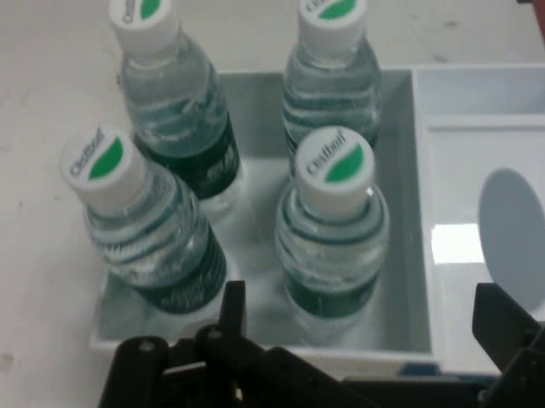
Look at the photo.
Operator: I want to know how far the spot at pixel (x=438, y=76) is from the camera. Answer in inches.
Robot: 14.3
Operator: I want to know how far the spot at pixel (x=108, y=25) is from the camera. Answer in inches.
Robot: 20.0
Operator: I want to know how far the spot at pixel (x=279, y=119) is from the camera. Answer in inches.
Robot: 16.5
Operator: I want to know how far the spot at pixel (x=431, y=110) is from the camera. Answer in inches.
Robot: 15.3
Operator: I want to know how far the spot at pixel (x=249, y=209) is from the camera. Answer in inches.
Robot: 16.1
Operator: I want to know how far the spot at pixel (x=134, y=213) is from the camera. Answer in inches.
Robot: 9.4
